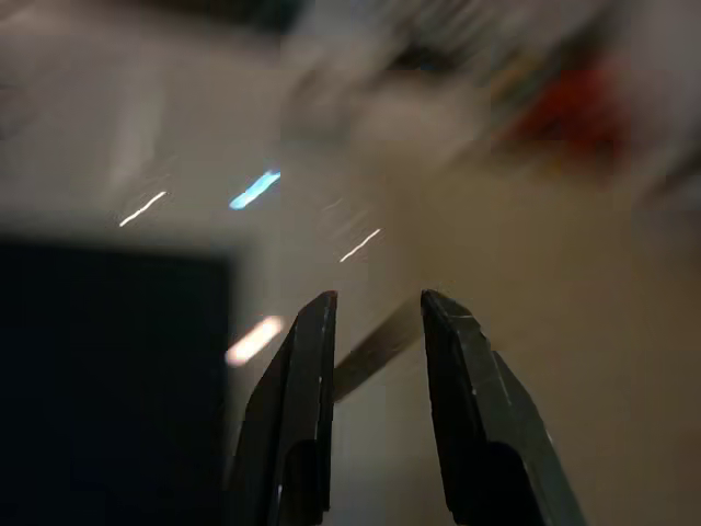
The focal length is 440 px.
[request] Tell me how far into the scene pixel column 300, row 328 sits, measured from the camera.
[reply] About 8.9 cm.
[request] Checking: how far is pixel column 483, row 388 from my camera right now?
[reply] I'd estimate 7.4 cm.
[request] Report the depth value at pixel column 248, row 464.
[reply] Somewhere near 6.5 cm.
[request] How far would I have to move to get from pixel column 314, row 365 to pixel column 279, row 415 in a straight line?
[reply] Close to 1.1 cm.
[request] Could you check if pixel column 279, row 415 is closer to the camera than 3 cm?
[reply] No
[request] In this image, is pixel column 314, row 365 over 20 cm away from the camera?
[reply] No
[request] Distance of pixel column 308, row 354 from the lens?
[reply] Approximately 8.1 cm.
